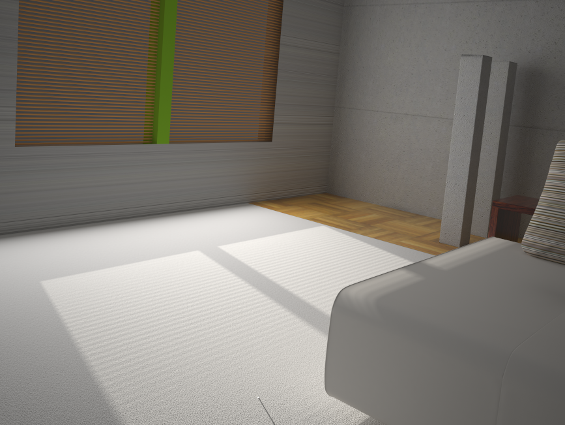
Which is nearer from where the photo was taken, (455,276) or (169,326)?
(455,276)

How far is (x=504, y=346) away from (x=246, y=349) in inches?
53.3

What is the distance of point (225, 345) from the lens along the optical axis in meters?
2.91

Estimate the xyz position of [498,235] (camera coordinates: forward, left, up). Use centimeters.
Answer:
(346, -129, -13)

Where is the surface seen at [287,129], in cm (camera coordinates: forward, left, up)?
(649, -5, 94)

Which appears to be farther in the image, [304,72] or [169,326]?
[304,72]

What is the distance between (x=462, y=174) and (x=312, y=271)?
1.79m

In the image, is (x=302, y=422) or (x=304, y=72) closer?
(x=302, y=422)

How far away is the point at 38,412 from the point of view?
7.35 feet

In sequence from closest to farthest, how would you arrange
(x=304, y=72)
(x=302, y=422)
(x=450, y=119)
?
(x=302, y=422) < (x=450, y=119) < (x=304, y=72)

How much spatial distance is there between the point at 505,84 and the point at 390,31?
1662mm

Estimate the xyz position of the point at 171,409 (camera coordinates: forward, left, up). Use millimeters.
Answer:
(2334, 431, -759)

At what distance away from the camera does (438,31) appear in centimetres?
602

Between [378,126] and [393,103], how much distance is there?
322 mm

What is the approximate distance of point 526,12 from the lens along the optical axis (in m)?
5.39

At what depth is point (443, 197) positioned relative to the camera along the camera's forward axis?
621 centimetres

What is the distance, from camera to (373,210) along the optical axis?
21.1ft

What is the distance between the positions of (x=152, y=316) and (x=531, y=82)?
4247mm

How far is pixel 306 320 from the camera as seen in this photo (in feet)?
10.8

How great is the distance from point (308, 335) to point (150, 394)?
37.6 inches

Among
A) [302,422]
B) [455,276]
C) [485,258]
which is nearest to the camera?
[302,422]

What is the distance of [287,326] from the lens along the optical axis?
10.4 ft

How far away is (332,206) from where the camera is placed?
6471 millimetres
